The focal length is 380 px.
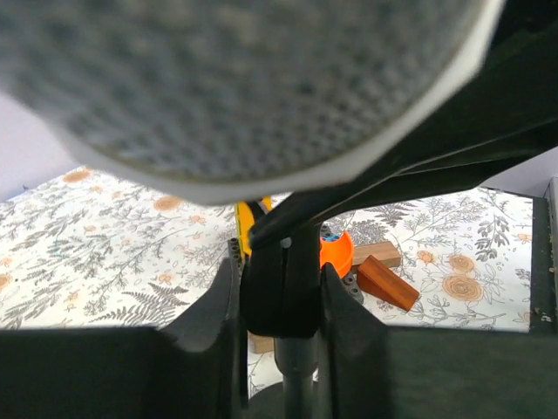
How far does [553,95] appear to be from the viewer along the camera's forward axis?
0.06 m

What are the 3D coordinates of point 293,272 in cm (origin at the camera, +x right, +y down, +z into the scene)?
(0.5, 2.0, 11.8)

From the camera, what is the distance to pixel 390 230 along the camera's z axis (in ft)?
1.56

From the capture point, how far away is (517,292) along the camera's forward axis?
0.38m

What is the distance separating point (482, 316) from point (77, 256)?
1.500ft

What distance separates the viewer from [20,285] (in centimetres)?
42.3

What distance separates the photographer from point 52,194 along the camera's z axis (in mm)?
593

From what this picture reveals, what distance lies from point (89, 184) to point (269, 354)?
0.44 metres

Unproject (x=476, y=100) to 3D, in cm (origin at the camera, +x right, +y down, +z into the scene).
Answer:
(3.5, -1.9, 6.4)

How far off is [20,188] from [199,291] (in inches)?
15.90

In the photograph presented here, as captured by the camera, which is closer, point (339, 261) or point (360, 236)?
point (339, 261)

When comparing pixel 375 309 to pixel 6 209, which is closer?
pixel 375 309

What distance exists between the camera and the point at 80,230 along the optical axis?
50.7 cm

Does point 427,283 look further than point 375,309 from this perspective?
Yes

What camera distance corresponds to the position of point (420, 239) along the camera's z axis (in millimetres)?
457

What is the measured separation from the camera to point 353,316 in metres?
0.09

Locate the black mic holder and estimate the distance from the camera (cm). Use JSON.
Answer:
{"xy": [281, 288], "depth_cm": 11.8}

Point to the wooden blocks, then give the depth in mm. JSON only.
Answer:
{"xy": [385, 279], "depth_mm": 381}

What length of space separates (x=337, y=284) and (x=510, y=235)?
43.3cm
